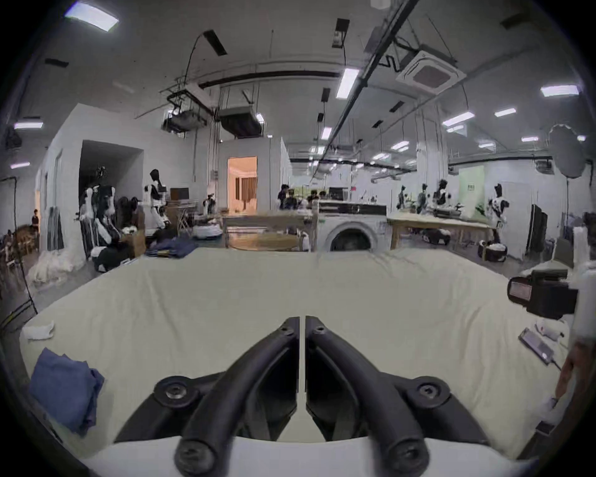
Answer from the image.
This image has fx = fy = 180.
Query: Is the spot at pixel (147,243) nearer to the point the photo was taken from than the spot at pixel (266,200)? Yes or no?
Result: Yes
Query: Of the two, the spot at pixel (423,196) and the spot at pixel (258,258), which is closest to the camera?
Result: spot at pixel (258,258)
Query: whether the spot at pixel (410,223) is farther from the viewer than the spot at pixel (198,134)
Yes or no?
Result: No
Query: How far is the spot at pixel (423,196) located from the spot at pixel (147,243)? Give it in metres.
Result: 7.17
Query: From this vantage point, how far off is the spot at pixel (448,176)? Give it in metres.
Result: 4.86
